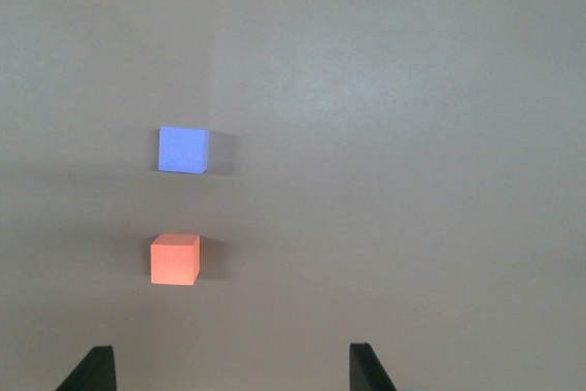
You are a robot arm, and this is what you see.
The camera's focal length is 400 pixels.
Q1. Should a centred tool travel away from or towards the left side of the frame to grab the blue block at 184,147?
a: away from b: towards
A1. b

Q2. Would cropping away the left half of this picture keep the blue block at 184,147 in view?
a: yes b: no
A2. b

